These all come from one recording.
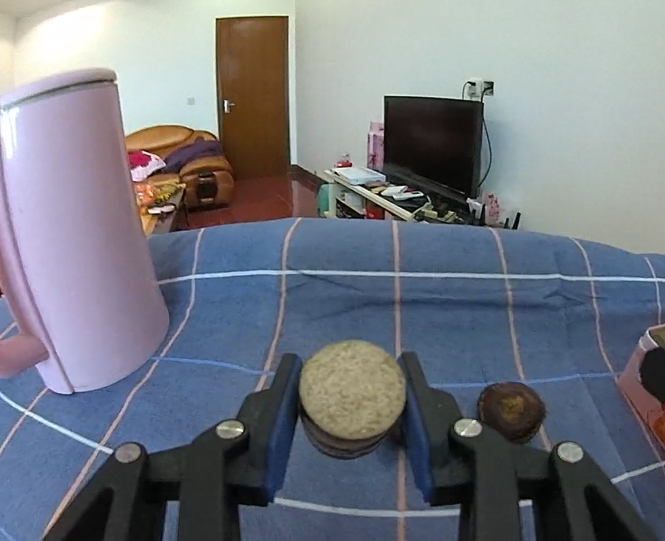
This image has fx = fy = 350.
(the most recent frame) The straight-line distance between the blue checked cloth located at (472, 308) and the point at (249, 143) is 415.8 cm.
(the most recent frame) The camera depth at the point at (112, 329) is 20.7 cm.
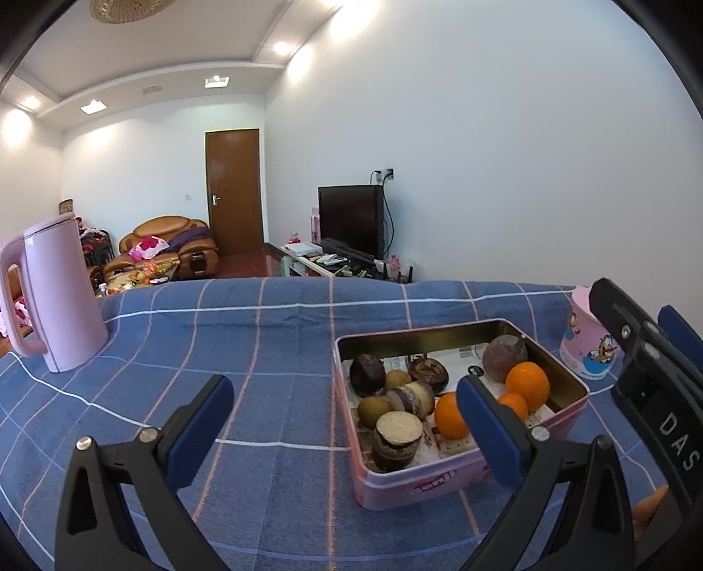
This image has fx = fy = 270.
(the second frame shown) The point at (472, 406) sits 8.7 cm from the camera.
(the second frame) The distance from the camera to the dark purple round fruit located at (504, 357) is 22.2 cm.
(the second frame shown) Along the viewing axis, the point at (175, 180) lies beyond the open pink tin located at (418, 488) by 307.1 cm.
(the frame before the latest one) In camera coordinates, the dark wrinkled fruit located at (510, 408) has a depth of 16.4 cm.
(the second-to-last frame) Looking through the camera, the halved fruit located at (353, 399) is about 9.3 cm away.
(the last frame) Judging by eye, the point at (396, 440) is 15.3 cm from the camera.
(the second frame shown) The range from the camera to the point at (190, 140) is 309.7 cm.
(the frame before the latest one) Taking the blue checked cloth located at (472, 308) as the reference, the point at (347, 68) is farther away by 229.0 cm.
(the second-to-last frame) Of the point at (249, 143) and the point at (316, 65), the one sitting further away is the point at (249, 143).
